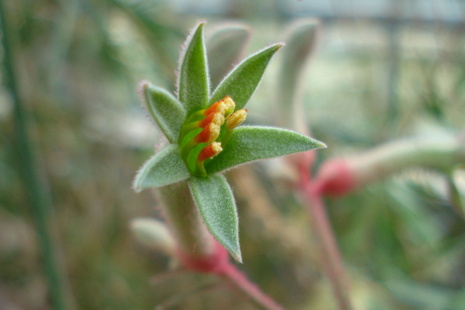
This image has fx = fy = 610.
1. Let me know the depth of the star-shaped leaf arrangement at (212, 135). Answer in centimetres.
Approximately 10 cm.
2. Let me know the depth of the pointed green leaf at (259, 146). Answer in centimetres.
Approximately 10 cm.
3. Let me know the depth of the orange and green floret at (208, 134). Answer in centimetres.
Approximately 10 cm.
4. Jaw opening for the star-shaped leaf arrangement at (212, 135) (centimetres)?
Roughly 3 cm.
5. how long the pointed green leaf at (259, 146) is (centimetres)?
close to 2 cm
